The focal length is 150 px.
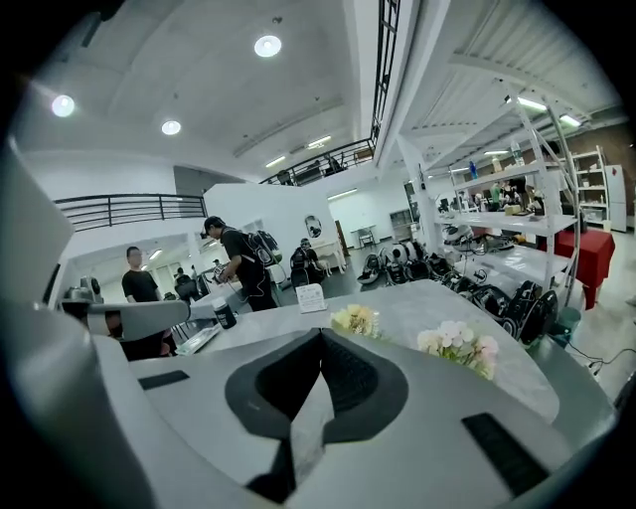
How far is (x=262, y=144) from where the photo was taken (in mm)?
5874

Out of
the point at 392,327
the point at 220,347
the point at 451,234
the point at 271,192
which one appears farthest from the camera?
the point at 271,192

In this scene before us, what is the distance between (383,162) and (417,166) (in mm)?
1923

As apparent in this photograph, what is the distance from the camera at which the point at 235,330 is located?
2.086 feet

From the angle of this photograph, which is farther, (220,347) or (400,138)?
(400,138)

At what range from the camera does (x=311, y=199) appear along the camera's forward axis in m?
3.606

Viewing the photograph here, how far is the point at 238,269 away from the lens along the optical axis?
4.294 feet

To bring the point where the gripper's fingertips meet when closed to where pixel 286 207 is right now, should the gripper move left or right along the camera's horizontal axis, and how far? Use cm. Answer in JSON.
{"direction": "left", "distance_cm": 86.8}

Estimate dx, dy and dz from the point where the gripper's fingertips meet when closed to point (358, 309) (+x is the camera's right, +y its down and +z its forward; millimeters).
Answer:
(96, 76, 239)

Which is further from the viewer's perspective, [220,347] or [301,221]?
[301,221]

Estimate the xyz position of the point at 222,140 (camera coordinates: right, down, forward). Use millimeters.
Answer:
(-4032, -4704, 4523)

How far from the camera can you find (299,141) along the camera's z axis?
6518mm

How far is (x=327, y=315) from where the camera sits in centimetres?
57.3

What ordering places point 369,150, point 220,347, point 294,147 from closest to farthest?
point 220,347 < point 369,150 < point 294,147

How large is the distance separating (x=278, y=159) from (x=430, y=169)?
24.823ft

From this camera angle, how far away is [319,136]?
6534 mm

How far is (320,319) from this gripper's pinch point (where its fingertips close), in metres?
0.492

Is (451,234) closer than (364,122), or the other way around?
(451,234)

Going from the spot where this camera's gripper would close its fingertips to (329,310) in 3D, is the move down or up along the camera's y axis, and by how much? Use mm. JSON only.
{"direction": "down", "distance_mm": 173}

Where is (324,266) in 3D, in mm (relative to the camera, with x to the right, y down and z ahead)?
(73, 252, 3526)

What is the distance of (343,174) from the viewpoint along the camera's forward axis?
4595mm

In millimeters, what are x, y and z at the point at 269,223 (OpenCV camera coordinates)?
(-1334, -858, 3716)

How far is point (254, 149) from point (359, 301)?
8.280m

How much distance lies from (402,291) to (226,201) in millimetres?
4903

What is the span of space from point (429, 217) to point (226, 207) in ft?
16.448

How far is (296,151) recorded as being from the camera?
688.6 cm

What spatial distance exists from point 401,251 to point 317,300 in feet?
8.455
